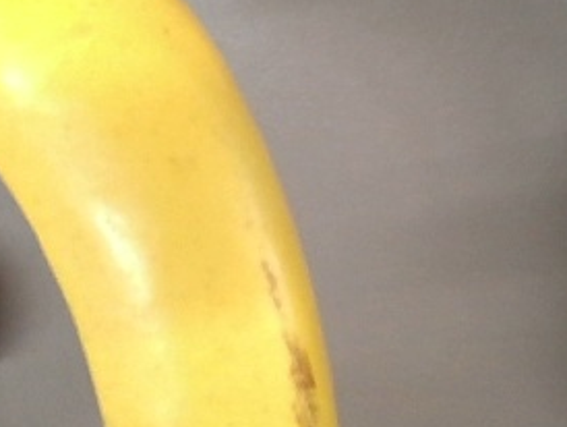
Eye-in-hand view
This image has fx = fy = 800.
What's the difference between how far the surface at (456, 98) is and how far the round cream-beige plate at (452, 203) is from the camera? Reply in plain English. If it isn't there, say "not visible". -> not visible
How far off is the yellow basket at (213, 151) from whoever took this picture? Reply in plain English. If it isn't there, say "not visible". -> not visible
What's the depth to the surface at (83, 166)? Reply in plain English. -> 108 millimeters from the camera.
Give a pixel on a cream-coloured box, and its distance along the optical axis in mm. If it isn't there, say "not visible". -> not visible
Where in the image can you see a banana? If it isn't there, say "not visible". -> (143, 258)
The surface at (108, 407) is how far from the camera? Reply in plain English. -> That's 117 millimeters.
